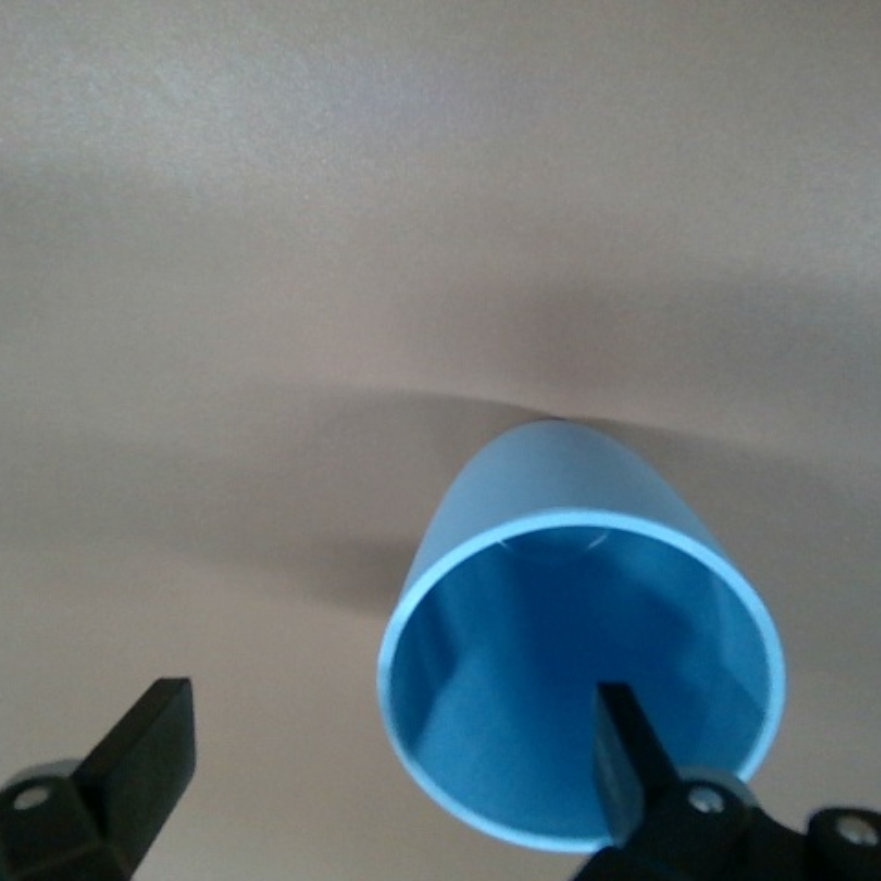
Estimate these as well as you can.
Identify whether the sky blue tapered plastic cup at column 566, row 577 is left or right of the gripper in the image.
Right
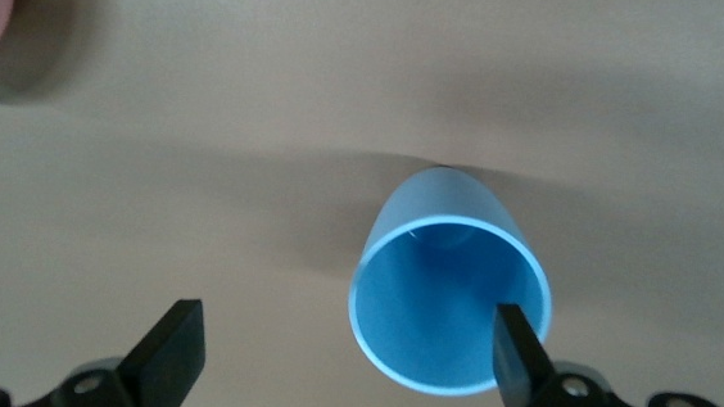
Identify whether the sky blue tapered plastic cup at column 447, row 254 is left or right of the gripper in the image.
Right
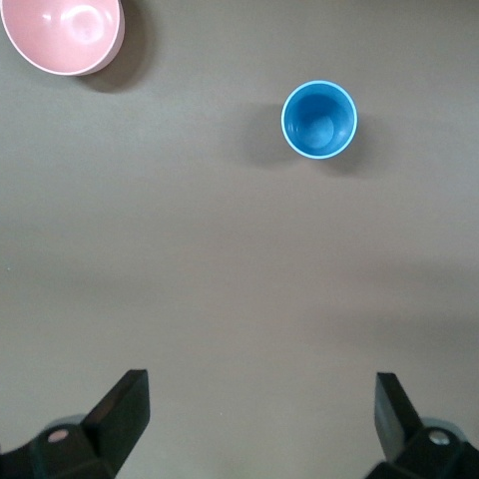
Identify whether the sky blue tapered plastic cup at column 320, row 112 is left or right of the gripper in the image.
Right
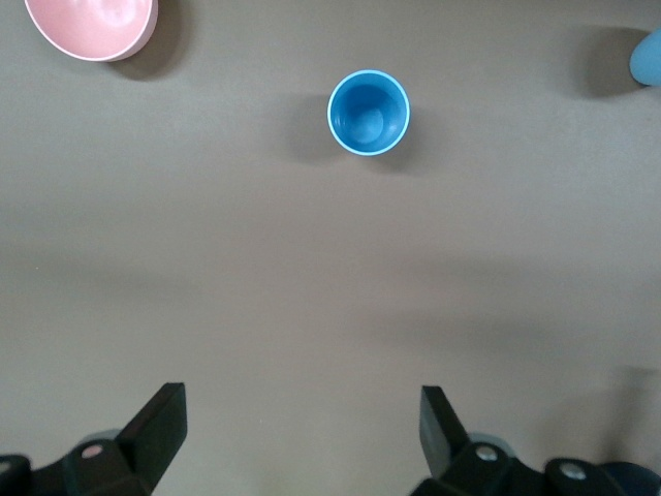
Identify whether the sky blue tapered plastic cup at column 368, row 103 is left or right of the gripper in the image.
Right
